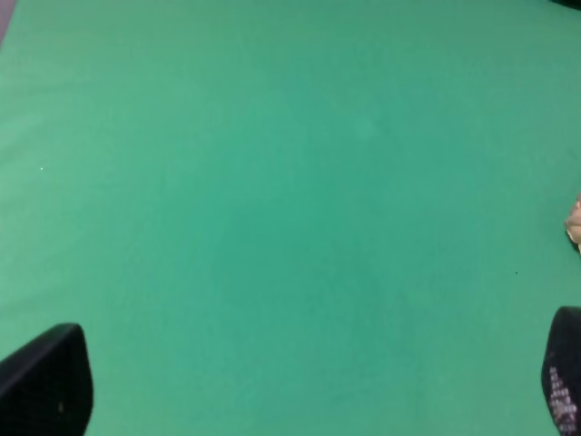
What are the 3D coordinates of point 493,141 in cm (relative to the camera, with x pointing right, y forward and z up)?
(16.3, 44.4, 5.9)

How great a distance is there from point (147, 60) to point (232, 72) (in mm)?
81

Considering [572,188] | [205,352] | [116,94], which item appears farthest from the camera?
[116,94]

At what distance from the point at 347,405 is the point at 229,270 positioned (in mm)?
121

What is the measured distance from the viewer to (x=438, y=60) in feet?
1.630

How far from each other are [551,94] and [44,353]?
0.473m

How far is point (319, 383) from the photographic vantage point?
13.57 inches

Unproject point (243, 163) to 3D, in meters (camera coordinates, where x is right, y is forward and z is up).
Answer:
(-0.037, 0.441, 0.042)

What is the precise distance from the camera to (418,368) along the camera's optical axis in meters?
0.348

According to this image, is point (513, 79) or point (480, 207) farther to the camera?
point (513, 79)

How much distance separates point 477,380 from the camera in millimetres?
344

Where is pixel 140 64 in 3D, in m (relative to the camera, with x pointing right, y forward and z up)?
(-0.136, 0.506, 0.138)

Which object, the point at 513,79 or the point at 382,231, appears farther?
the point at 513,79

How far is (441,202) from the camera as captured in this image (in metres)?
0.415

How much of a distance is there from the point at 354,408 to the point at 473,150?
22.4cm

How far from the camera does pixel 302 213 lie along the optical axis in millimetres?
414

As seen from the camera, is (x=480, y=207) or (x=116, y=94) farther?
(x=116, y=94)

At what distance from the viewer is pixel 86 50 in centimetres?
51.8

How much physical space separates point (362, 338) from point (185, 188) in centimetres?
17.7

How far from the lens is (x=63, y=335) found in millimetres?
100

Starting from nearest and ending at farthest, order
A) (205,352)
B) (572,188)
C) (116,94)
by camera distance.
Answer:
(205,352)
(572,188)
(116,94)

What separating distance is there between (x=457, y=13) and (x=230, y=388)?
40.4 centimetres

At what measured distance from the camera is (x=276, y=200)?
1.380 ft
